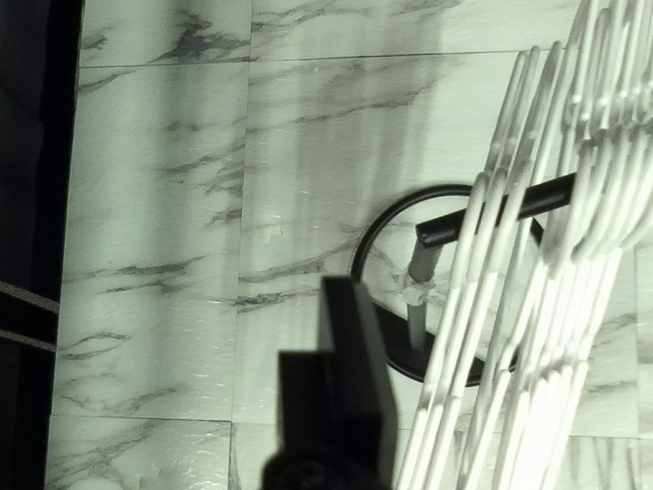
Query: is the surface at (181,190) closer than 60 inches to the camera
A) Yes
B) No
Result: A)
Query: whats closer to the camera the surface at (637,429) or the surface at (149,9)
A) the surface at (637,429)
B) the surface at (149,9)
Result: A)
Query: Can you tell how far the surface at (212,67) is from the camera?
A) 30.2 inches
B) 16.6 inches
Result: A)
Query: Estimate the depth separation of the surface at (634,476) relative to the surface at (545,237).
A) 10.8 inches
B) 5.0 inches
C) 23.3 inches
D) 50.1 inches
Result: A)
